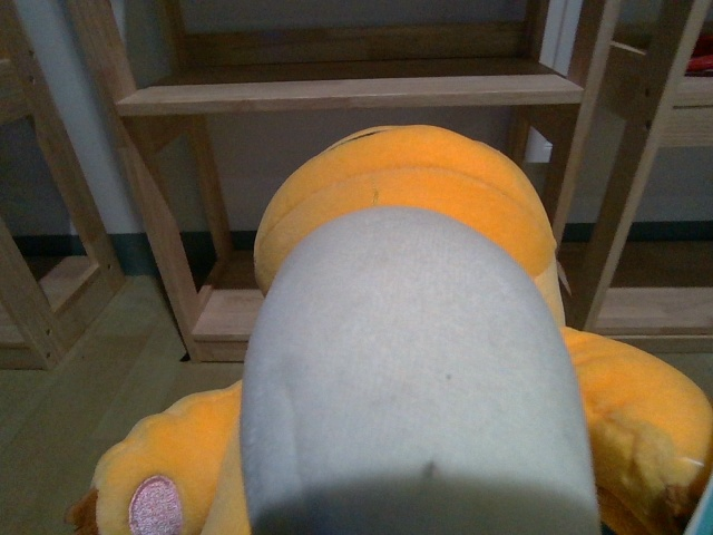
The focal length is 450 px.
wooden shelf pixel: (335, 94)
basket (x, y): Can't see any basket
